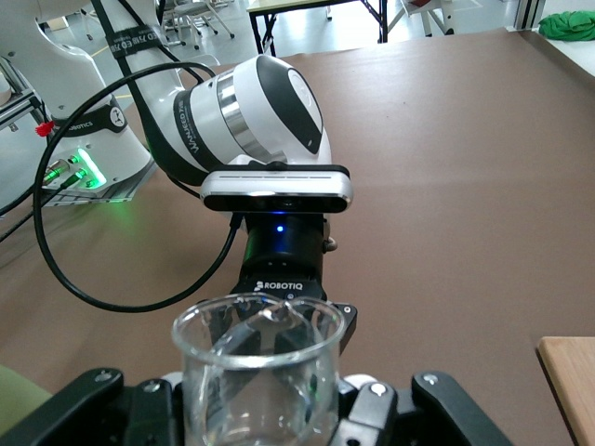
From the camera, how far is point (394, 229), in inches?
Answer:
~20.5in
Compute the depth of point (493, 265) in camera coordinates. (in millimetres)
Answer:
~448mm
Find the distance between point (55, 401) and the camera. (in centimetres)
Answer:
~9.3cm
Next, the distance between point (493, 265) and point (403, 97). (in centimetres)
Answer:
~53.0cm
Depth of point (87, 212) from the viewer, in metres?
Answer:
~0.676m
